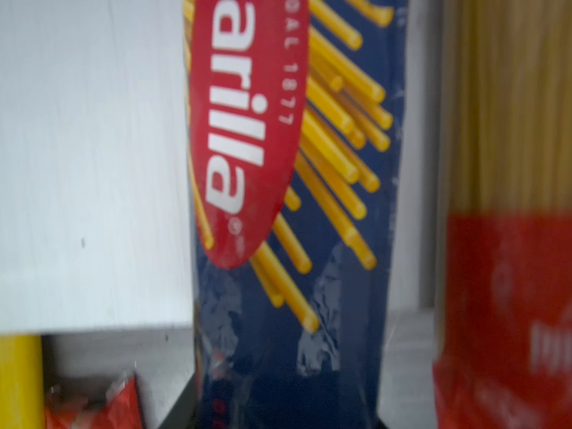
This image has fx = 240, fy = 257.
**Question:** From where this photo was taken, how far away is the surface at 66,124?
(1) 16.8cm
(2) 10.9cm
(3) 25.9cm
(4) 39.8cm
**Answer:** 2

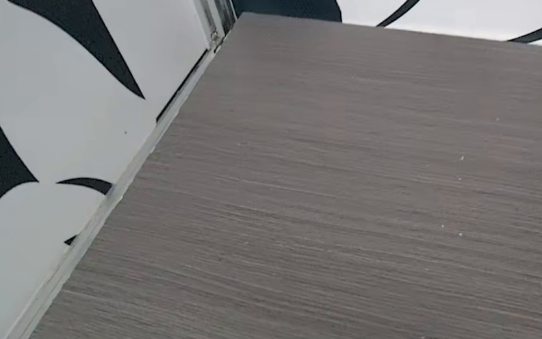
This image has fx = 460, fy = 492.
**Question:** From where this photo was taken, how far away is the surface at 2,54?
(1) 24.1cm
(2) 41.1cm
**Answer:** 2

